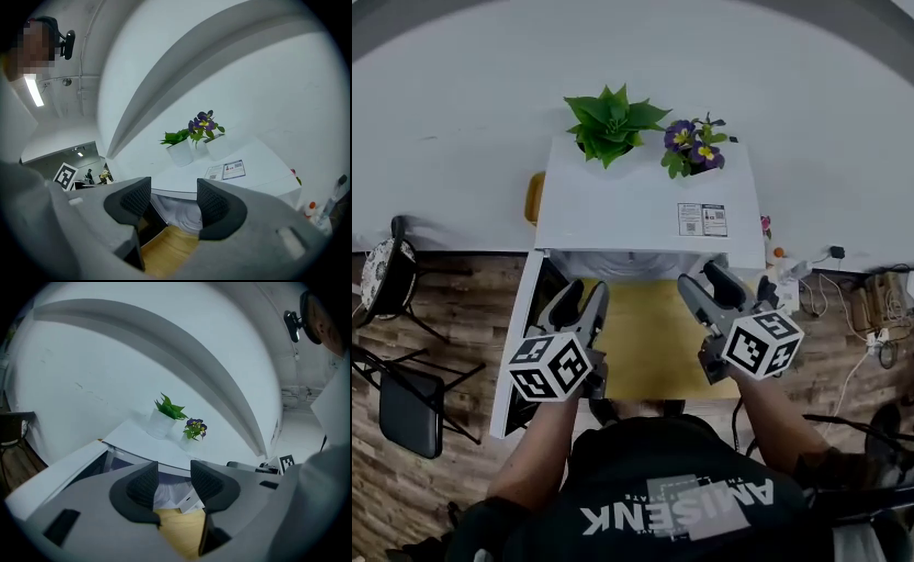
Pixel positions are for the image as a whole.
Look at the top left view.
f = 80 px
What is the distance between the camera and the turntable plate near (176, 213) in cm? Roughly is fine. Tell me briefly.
Somewhere near 32 centimeters.

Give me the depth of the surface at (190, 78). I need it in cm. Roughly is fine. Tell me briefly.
39 centimeters from the camera.

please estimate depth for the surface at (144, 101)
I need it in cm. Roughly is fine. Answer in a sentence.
It's 60 centimeters away.

